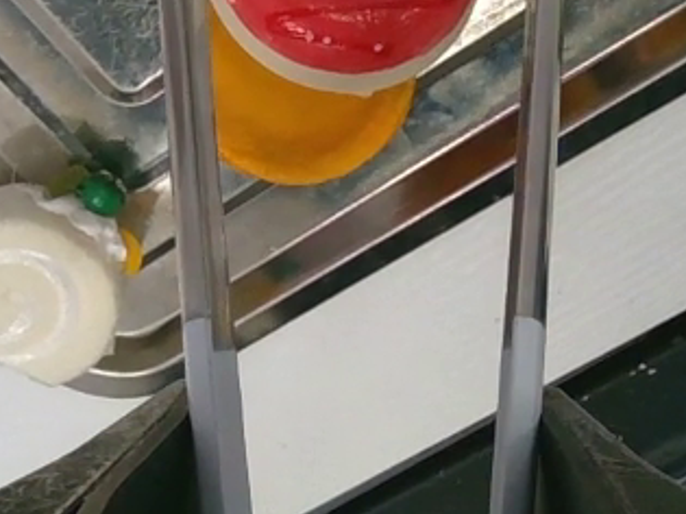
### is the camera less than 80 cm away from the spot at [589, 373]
Yes

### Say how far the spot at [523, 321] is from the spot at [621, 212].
Approximately 20 cm

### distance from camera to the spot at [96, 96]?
Approximately 29 cm

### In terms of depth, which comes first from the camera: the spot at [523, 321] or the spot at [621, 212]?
The spot at [523, 321]

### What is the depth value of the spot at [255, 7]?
Approximately 22 cm

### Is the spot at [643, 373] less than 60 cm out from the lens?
Yes

